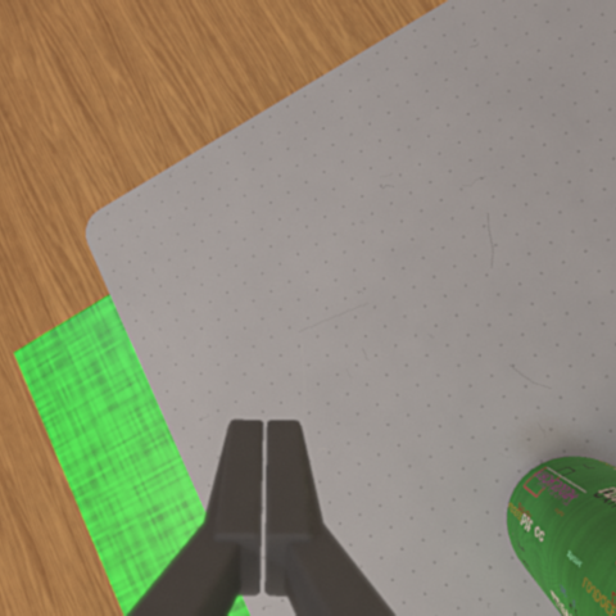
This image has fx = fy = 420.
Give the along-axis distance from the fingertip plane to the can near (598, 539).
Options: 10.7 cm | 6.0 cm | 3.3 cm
3.3 cm
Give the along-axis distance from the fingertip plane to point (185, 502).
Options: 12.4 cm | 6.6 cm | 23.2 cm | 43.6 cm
12.4 cm
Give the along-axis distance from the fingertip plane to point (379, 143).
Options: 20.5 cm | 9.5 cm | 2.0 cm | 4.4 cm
20.5 cm
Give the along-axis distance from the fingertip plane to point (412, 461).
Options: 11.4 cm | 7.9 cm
11.4 cm
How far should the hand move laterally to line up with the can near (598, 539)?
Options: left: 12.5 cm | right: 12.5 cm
right: 12.5 cm
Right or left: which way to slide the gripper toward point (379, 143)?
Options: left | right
right
